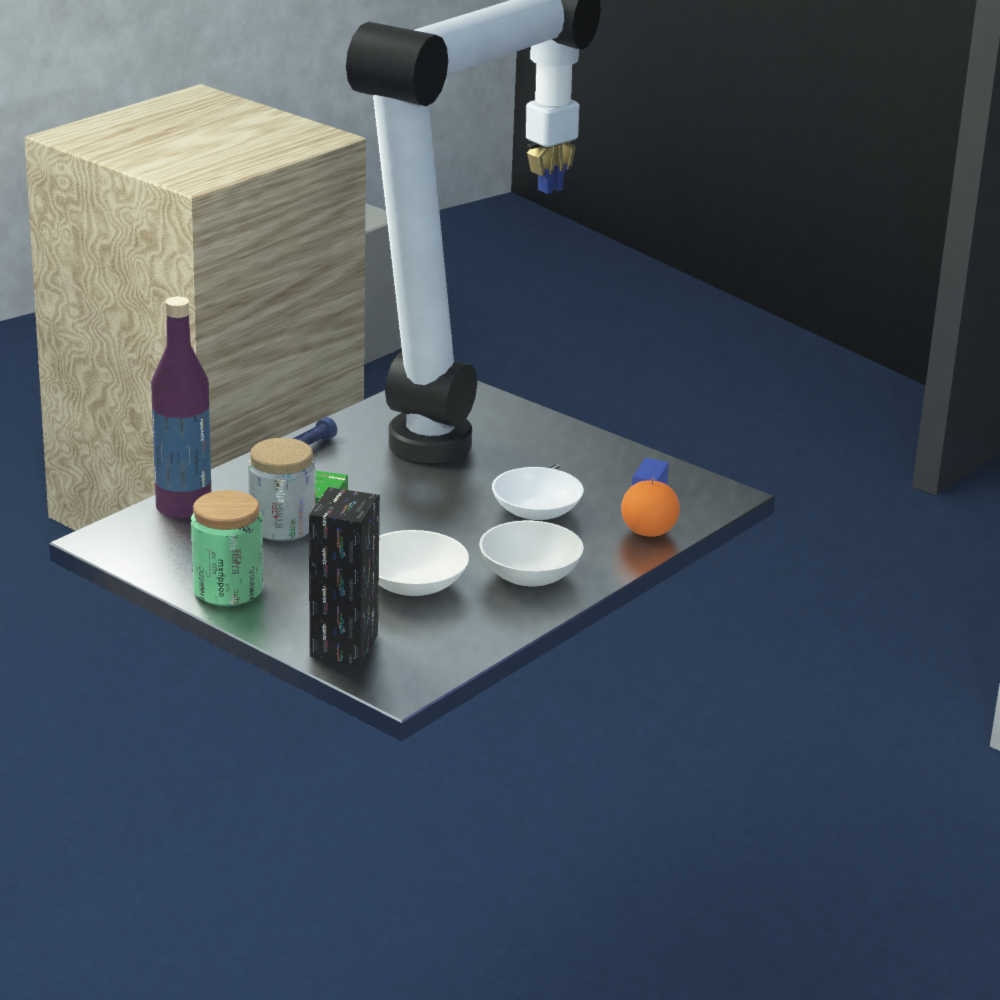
- What's the camera's distance to the spot at pixel (373, 581)? (Unit: feet)
- 9.4 ft
- the depth at the spot at pixel (261, 575)? (Unit: feet)
- 9.8 ft
- ok so the bowl @ (419, 562) and the spot at pixel (625, 932), which one is further away from the camera in this shot
- The spot at pixel (625, 932)
- So is the jar @ (283, 486) further from the camera than 7.5 ft, would you say?
- Yes
- Where along the depth axis is the box @ (343, 575), counting from the camera? (Unit: feet)
- 9.2 ft
